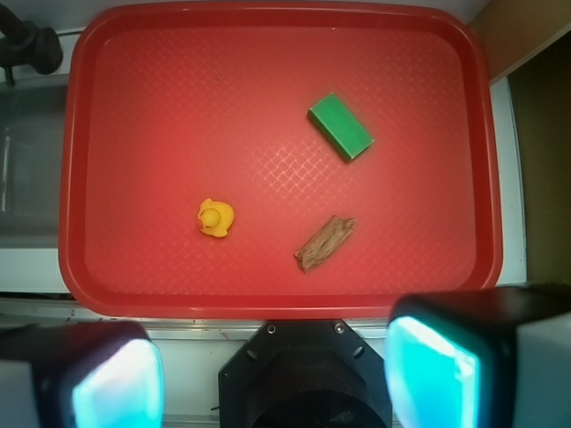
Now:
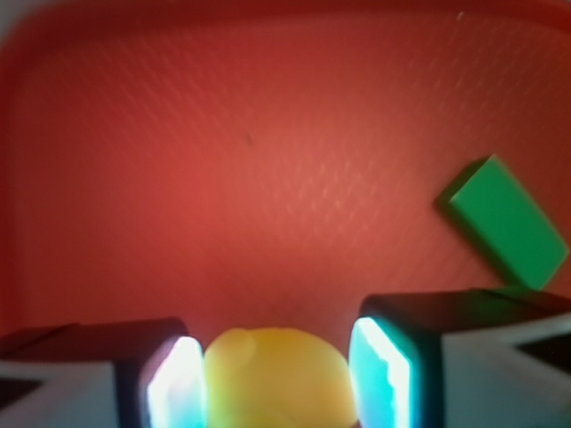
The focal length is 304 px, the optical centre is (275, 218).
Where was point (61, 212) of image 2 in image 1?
[126, 96]
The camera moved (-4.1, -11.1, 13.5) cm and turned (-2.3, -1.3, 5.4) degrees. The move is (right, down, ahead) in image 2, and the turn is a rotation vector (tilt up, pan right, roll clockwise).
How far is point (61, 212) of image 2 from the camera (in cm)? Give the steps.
In image 1: (126, 96)
Lens distortion: too large to triangulate
Estimated depth ≈ 14.4 cm
